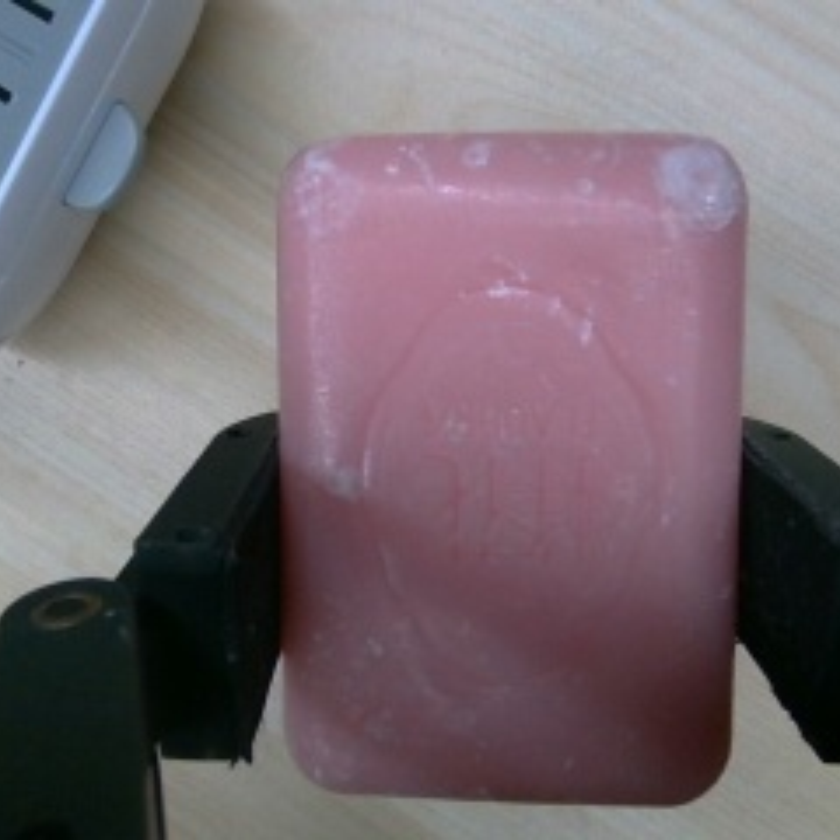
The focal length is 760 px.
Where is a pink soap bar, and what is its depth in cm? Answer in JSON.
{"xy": [512, 264], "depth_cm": 7.9}
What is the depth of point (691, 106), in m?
0.167
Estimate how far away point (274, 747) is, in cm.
18.9
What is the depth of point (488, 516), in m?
0.082
